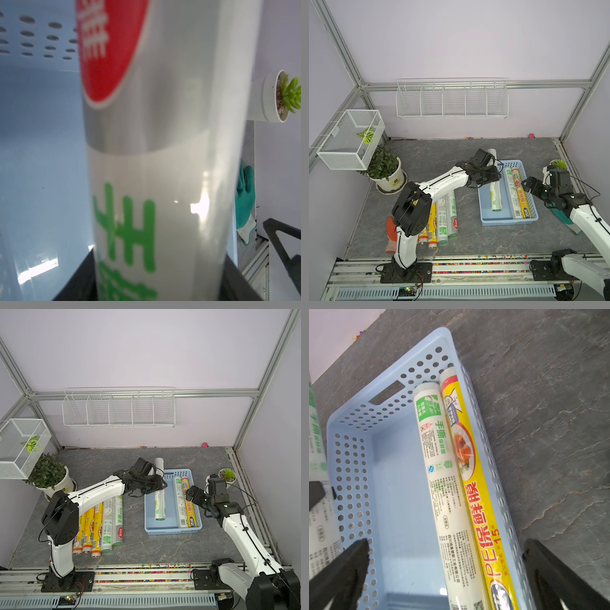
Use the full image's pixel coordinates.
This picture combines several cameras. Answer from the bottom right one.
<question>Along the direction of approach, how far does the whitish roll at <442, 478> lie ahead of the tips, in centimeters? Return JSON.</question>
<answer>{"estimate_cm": 11.1}</answer>
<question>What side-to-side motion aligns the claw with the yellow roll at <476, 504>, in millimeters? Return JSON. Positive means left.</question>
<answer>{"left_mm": -35}</answer>
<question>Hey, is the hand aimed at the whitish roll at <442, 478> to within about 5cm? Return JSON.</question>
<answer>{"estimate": true}</answer>
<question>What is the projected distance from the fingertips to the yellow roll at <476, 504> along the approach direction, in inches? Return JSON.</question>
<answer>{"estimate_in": 3.3}</answer>
